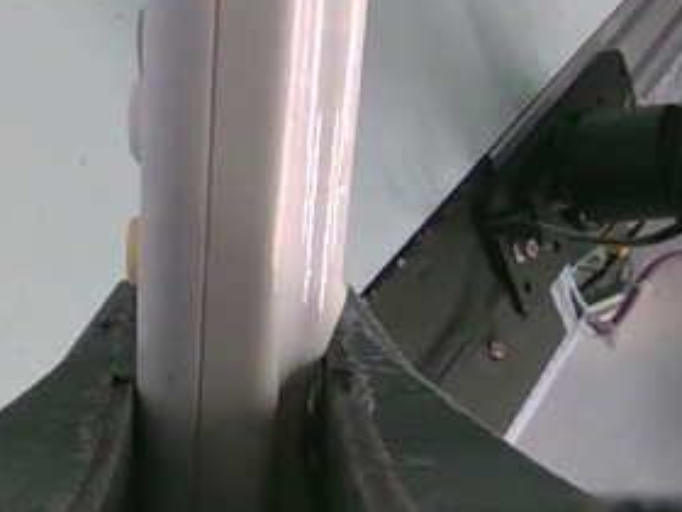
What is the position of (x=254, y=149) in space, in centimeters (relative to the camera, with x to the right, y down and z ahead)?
(-0.8, -0.9, 9.2)

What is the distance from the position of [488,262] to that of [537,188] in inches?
2.11

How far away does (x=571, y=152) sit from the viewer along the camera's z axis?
1.912 ft

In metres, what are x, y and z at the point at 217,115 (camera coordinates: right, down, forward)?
(-0.011, -0.012, 0.090)

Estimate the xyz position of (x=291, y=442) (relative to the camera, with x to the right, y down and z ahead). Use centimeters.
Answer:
(-0.5, 1.8, 10.5)

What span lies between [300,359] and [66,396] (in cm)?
2.3

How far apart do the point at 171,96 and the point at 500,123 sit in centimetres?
49.0

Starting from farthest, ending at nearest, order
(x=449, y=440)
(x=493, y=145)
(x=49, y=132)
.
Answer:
1. (x=493, y=145)
2. (x=49, y=132)
3. (x=449, y=440)

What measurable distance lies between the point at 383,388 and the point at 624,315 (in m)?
0.570

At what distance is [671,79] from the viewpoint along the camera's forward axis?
0.746 metres

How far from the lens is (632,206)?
570 mm

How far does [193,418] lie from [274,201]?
22 millimetres

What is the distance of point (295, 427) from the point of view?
0.349 feet

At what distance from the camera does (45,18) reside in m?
0.338

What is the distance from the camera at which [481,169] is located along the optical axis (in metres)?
0.546

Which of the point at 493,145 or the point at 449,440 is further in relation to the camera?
the point at 493,145

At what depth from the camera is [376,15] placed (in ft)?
1.583

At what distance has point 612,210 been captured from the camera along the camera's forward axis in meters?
0.579

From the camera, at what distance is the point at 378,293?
1.554 ft

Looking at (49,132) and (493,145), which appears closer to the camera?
(49,132)

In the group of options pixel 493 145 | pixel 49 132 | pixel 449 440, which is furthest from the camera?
pixel 493 145

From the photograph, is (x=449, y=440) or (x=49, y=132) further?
(x=49, y=132)

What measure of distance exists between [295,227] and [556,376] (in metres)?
0.515
